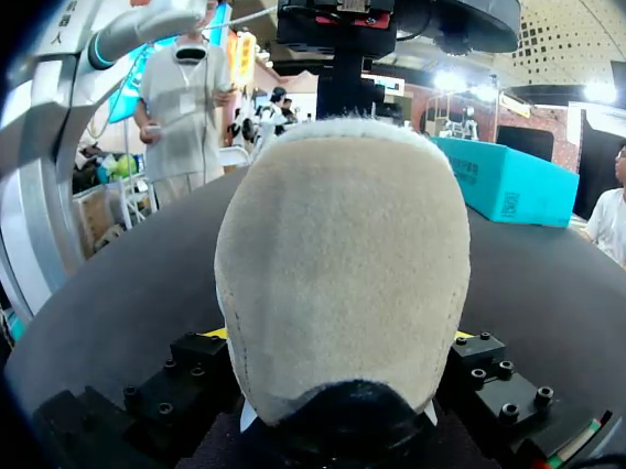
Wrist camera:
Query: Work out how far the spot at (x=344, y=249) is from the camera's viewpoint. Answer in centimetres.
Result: 5.2 cm
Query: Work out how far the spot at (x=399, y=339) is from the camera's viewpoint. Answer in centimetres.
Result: 5.2 cm
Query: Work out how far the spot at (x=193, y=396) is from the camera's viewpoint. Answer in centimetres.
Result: 4.9 cm
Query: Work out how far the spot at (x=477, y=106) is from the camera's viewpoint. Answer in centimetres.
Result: 428.0 cm
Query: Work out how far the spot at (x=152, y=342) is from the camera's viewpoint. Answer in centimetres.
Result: 12.4 cm
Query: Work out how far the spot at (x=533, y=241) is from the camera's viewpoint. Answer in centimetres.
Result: 25.1 cm
